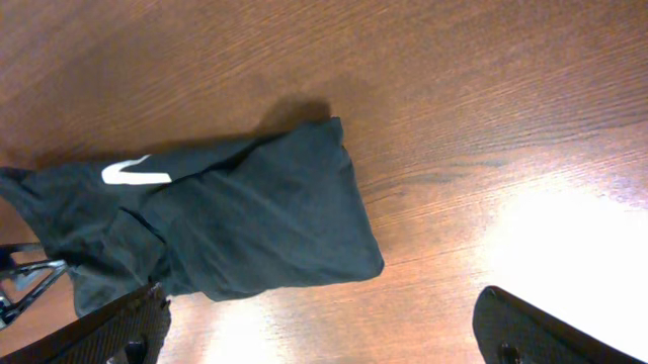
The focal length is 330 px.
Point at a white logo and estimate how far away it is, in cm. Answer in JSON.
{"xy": [115, 177], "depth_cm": 36.5}
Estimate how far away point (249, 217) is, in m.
0.34
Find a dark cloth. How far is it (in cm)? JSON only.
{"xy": [246, 229], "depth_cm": 34.4}
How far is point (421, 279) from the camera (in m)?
0.35
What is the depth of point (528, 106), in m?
0.29
